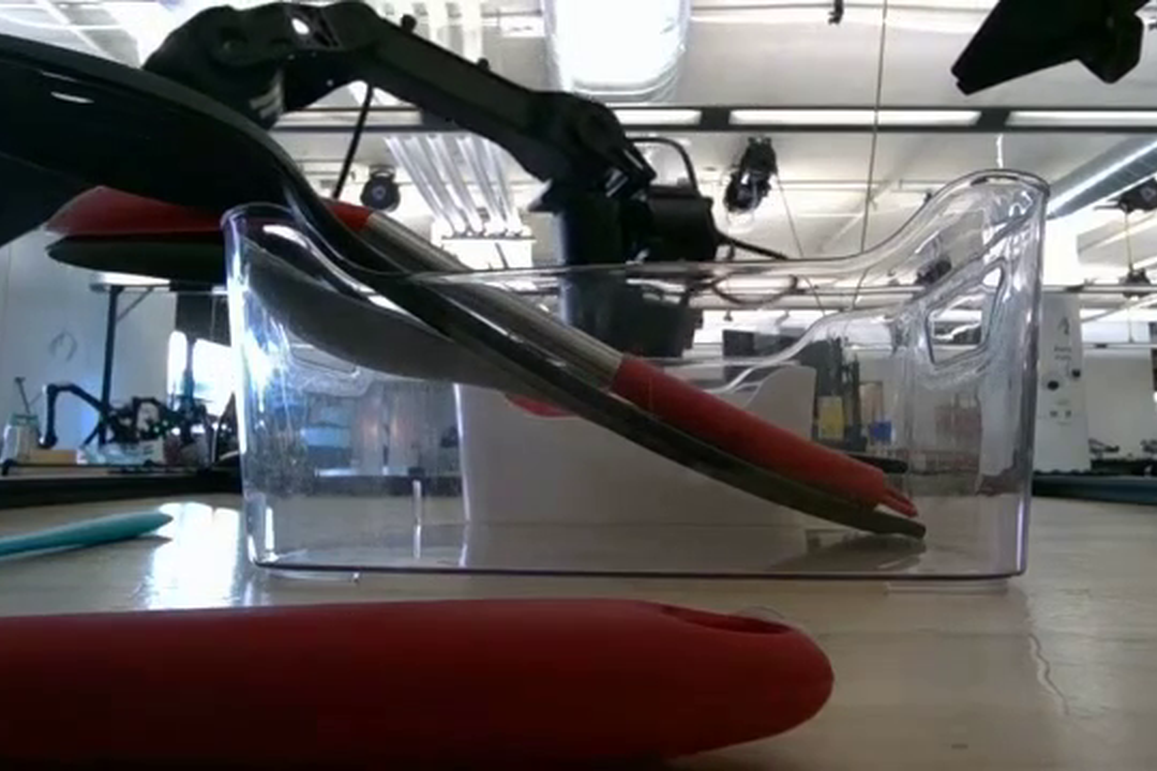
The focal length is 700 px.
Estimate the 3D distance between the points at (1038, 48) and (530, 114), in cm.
33.7
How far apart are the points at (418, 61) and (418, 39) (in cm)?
1.6
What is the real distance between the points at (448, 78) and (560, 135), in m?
0.091
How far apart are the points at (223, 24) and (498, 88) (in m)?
0.184
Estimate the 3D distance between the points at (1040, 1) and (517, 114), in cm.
34.1
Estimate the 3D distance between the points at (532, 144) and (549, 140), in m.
0.020
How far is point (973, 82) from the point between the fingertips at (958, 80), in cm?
1.1
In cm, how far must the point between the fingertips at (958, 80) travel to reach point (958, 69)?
1.2
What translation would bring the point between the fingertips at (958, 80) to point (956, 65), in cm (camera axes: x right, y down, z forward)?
-0.7, -0.5, -1.0
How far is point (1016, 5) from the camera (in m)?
0.408
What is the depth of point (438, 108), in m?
0.536
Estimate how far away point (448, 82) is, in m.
0.516
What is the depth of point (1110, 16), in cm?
42.6
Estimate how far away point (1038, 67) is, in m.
0.433
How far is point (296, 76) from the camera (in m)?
0.522
